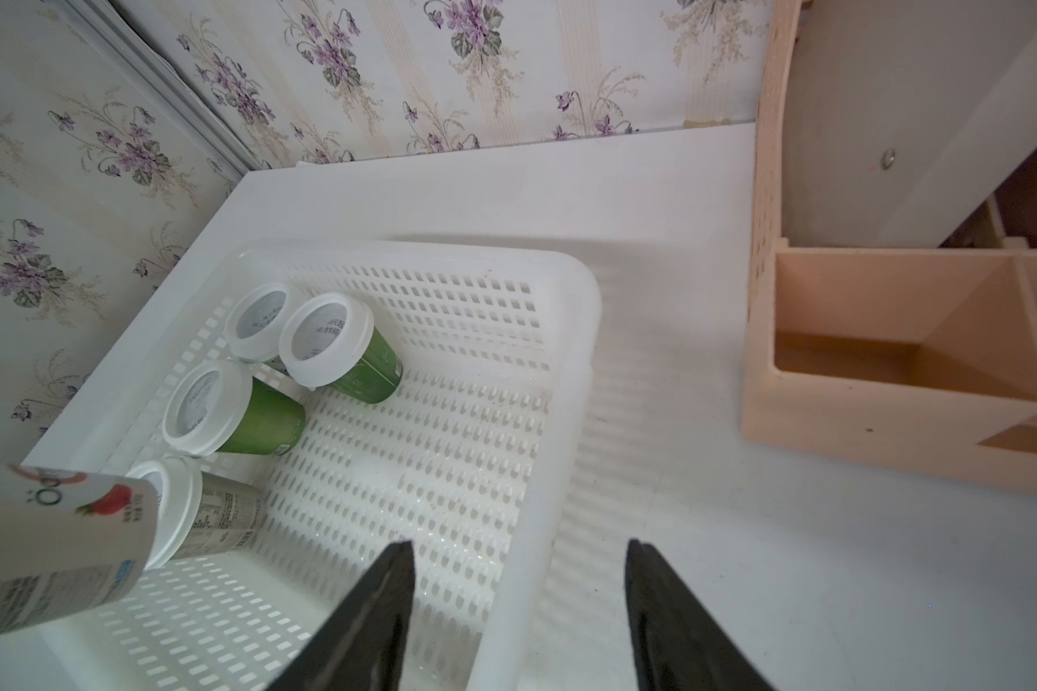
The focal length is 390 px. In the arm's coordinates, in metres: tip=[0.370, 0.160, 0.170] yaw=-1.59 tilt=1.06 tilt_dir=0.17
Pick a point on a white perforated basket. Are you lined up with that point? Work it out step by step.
White perforated basket: pixel (422, 469)
Spot straight below the gripper: (601, 589)
Gap right in the image ≈ -0.127 m
Gap up in the image ≈ 0.076 m
Image right, in the arm's axes = (cos(yaw), sin(yaw)) = (cos(-1.59), sin(-1.59)) = (-0.019, -1.000)
Image up, in the arm's axes = (-sin(yaw), cos(yaw)) = (1.000, -0.019)
Move = gap right * image right + gap up * image up = -0.127 * (-0.019, -1.000) + 0.076 * (1.000, -0.019) = (0.078, 0.126) m
New position = tip + move = (0.370, 0.160) + (0.078, 0.126) = (0.448, 0.286) m
Distance to move = sqrt(0.078^2 + 0.126^2) = 0.148 m
Lined up (within 0.02 m)? 0.148 >= 0.02, so no
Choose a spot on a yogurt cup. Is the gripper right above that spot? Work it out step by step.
Yogurt cup: pixel (229, 413)
Spot straight below the gripper: (601, 589)
Gap right in the image ≈ -0.250 m
Gap up in the image ≈ 0.103 m
Image right, in the arm's axes = (cos(yaw), sin(yaw)) = (cos(-1.59), sin(-1.59)) = (-0.019, -1.000)
Image up, in the arm's axes = (-sin(yaw), cos(yaw)) = (1.000, -0.019)
Move = gap right * image right + gap up * image up = -0.250 * (-0.019, -1.000) + 0.103 * (1.000, -0.019) = (0.108, 0.248) m
New position = tip + move = (0.370, 0.160) + (0.108, 0.248) = (0.478, 0.408) m
Distance to move = sqrt(0.108^2 + 0.248^2) = 0.270 m
Lined up (within 0.02 m)? 0.270 >= 0.02, so no
